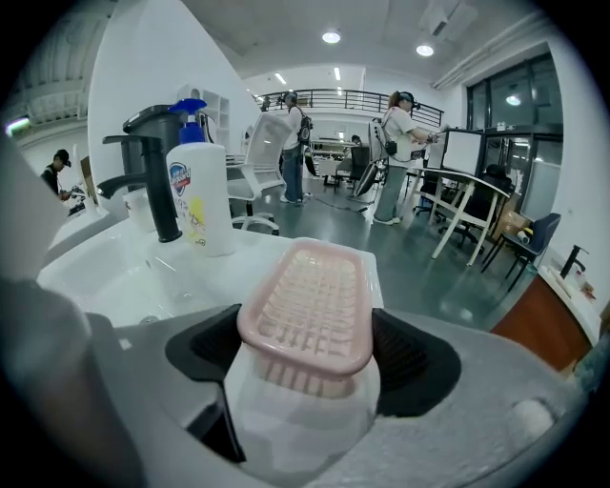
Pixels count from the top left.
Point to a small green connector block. no small green connector block in view
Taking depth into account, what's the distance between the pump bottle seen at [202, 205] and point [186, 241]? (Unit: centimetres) approx. 11.8 centimetres
